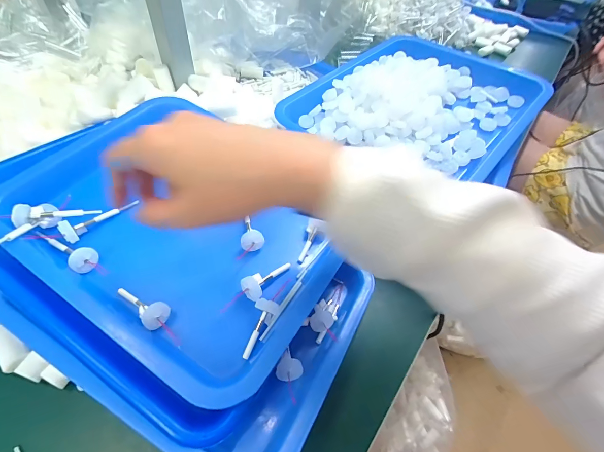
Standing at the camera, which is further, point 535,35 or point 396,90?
point 535,35

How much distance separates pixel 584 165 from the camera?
0.754m

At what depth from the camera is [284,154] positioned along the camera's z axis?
16.3 centimetres

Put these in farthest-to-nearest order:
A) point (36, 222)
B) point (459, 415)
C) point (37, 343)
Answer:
point (459, 415)
point (36, 222)
point (37, 343)

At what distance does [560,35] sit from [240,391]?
3.987 feet

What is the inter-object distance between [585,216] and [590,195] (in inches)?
2.16

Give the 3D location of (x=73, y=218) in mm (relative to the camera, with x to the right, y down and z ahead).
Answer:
(-208, -7, 286)

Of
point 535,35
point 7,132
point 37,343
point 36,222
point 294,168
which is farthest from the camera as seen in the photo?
point 535,35

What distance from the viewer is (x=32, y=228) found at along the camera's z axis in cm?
26.1

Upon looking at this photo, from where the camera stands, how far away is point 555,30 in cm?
90.6

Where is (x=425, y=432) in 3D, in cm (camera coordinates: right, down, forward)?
(23.0, 38.5, 58.1)

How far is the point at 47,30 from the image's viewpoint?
535 millimetres

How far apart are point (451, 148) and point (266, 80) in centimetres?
36.3

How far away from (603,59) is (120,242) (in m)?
1.024

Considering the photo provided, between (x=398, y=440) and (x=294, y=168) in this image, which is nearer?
(x=294, y=168)

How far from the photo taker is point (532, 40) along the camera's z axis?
967 mm

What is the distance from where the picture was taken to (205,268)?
297mm

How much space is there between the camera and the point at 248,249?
0.285 meters

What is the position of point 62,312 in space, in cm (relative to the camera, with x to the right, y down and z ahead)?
(-17.4, 6.3, 22.7)

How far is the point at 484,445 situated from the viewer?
0.778 m

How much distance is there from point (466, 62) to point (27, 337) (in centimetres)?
61.8

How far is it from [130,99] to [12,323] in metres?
0.280

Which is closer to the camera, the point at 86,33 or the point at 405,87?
the point at 405,87
